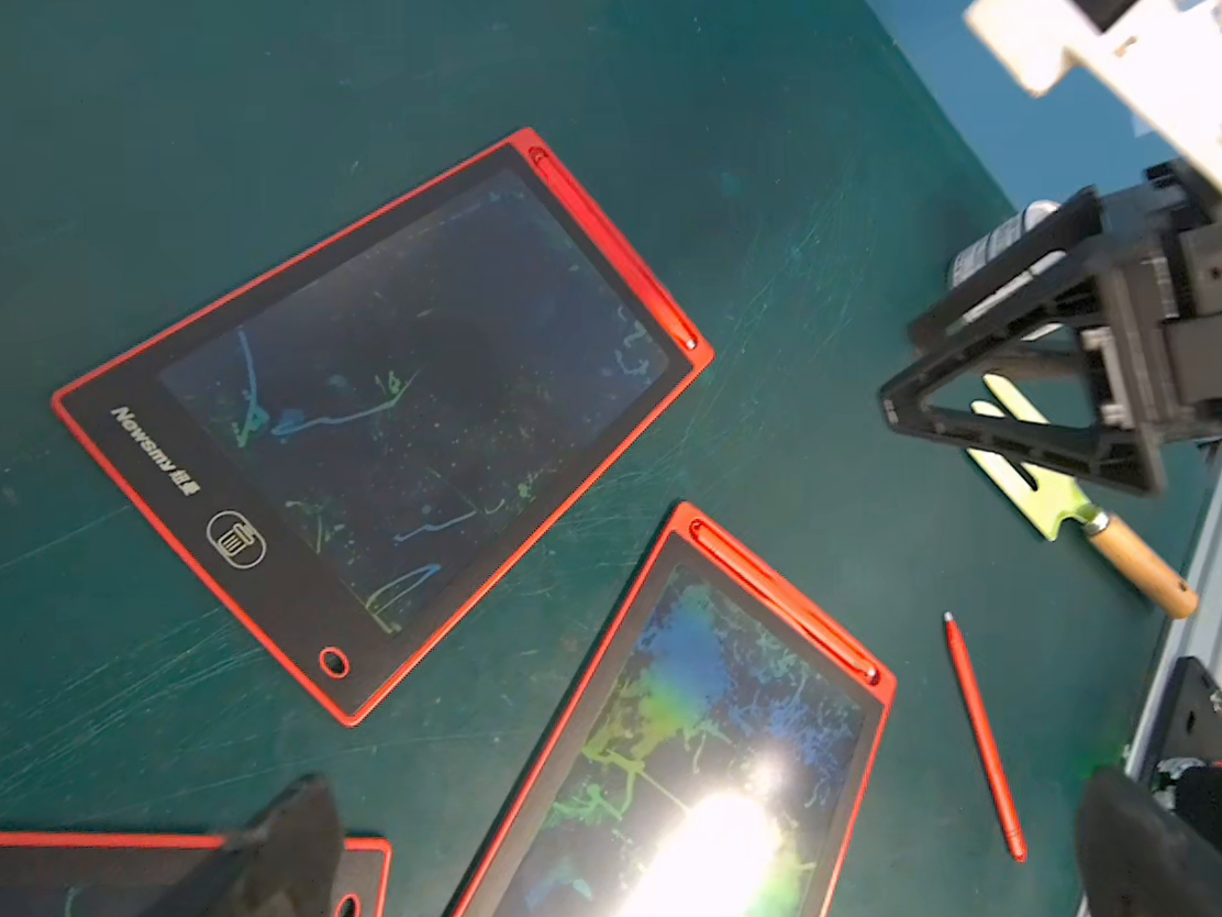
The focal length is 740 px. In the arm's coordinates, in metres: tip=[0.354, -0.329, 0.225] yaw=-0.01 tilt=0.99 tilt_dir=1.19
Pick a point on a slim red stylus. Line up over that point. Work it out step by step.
Slim red stylus: pixel (959, 653)
Spot straight below the gripper: (426, 743)
Gap right in the picture ≈ 0.265 m
Gap up in the picture ≈ 0.036 m
Picture right, in the arm's axes = (cos(yaw), sin(yaw)) = (cos(-0.01), sin(-0.01)) = (1.000, -0.010)
Picture up, in the arm's axes = (-sin(yaw), cos(yaw)) = (0.010, 1.000)
Move = gap right * picture right + gap up * picture up = 0.265 * (1.000, -0.010) + 0.036 * (0.010, 1.000) = (0.265, 0.033) m
Target = tip + move = (0.354, -0.329) + (0.265, 0.033) = (0.619, -0.296) m
Distance to move = sqrt(0.265^2 + 0.033^2) = 0.267 m
Lined up before moving (within 0.02 m)? 0.267 >= 0.02, so no
